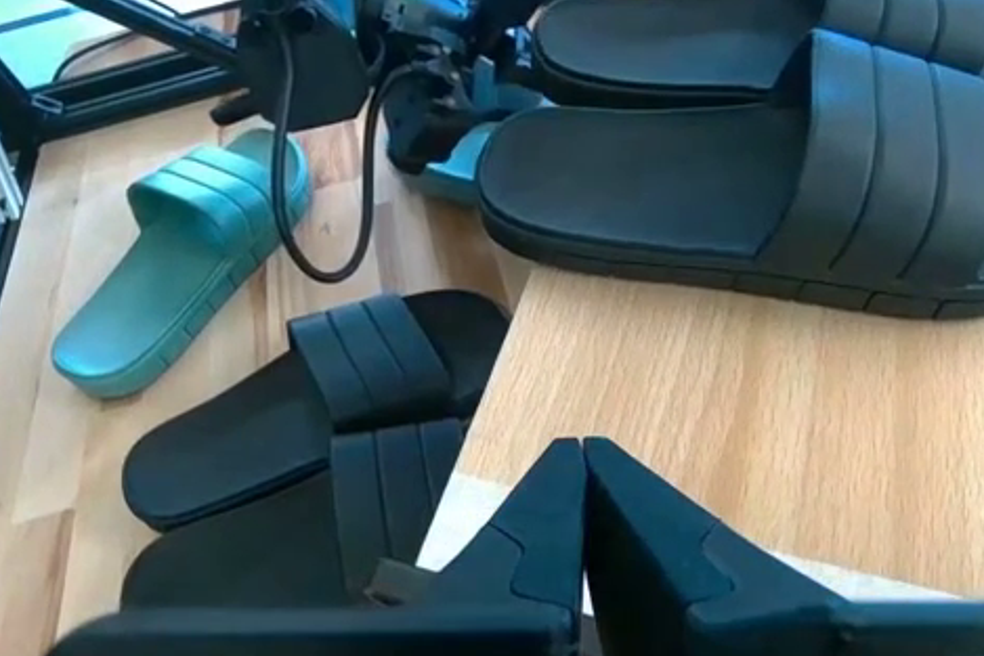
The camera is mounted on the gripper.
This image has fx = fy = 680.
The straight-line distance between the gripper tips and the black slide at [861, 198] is 17cm.
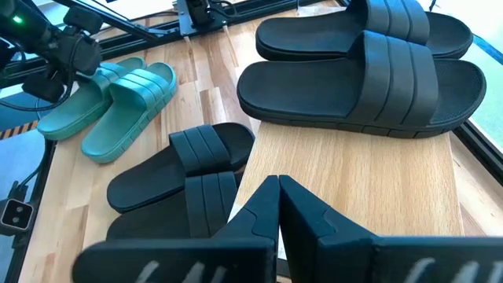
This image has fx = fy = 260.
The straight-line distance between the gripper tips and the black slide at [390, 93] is 17cm.
